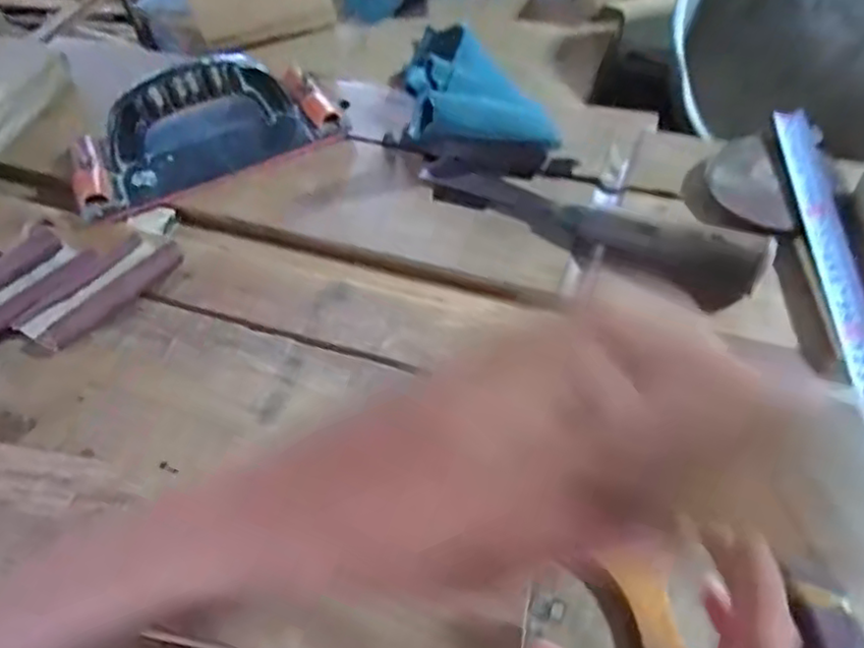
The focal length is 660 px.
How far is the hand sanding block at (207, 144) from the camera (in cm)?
53.4
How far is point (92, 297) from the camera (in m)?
0.450
